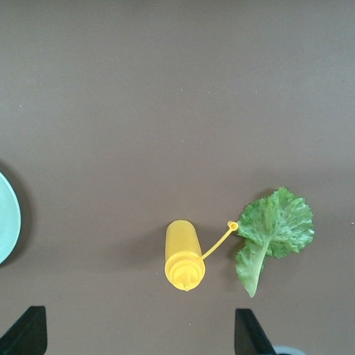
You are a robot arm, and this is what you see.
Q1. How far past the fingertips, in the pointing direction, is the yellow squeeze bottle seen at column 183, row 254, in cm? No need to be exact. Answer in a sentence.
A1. Counting only the direction the gripper points, the yellow squeeze bottle seen at column 183, row 254 is ahead of the jaw tips by 21 centimeters.

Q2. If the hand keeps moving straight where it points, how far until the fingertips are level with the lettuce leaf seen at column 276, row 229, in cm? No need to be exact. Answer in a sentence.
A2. Projected onto the approach axis, the distance from the fingertips to the lettuce leaf seen at column 276, row 229 comes to 32 centimeters.

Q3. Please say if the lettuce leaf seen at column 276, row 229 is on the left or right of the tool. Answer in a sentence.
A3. Horizontally, the lettuce leaf seen at column 276, row 229 is offset from the gripper to the right.

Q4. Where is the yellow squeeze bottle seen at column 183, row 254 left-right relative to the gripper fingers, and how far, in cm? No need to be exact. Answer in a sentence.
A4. The left-right offset of the yellow squeeze bottle seen at column 183, row 254 with respect to the end effector is 4 centimeters to the right.

